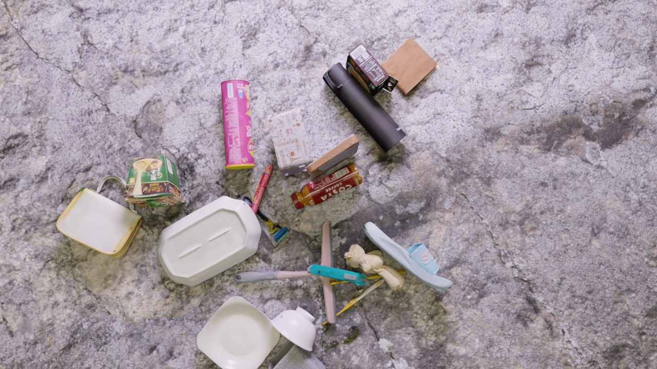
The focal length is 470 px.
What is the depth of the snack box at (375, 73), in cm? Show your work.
Opposite edges: (350, 51), (390, 92)
Real span parallel to the image plane ~ 13.7 cm
Span in pixels = sqrt((390 - 350)**2 + (92 - 51)**2) = 57 px
Distance from the camera = focal length * real span / span in pixels = 470 * 13.7 / 57 = 113.0 cm
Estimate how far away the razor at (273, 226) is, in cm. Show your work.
Opposite edges: (243, 197), (284, 237)
Real span parallel to the image plane ~ 14.1 cm
Span in pixels = sqrt((284 - 243)**2 + (237 - 197)**2) = 57 px
Distance from the camera = focal length * real span / span in pixels = 470 * 14.1 / 57 = 116.3 cm
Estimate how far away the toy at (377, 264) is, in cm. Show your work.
Opposite edges: (348, 249), (404, 281)
Real span parallel to the image plane ~ 15.4 cm
Span in pixels = sqrt((404 - 348)**2 + (281 - 249)**2) = 64 px
Distance from the camera = focal length * real span / span in pixels = 470 * 15.4 / 64 = 113.1 cm
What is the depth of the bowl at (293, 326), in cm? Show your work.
Opposite edges: (271, 319), (312, 350)
Real span parallel to the image plane ~ 11.9 cm
Span in pixels = sqrt((312 - 271)**2 + (350 - 319)**2) = 51 px
Distance from the camera = focal length * real span / span in pixels = 470 * 11.9 / 51 = 109.7 cm
